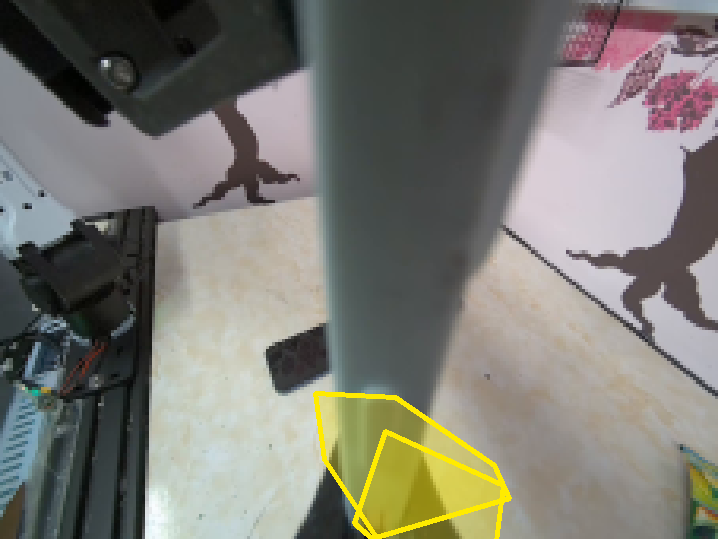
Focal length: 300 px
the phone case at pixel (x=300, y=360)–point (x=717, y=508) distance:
47.4 cm
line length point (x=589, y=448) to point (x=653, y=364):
20.5 cm
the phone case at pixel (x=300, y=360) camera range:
42.1 cm
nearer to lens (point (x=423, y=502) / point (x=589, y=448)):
point (x=423, y=502)
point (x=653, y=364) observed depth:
44.6 cm
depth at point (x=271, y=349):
43.2 cm
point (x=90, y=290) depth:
36.0 cm
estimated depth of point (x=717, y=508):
29.8 cm
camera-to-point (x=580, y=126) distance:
53.4 cm
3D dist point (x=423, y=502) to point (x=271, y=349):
39.8 cm
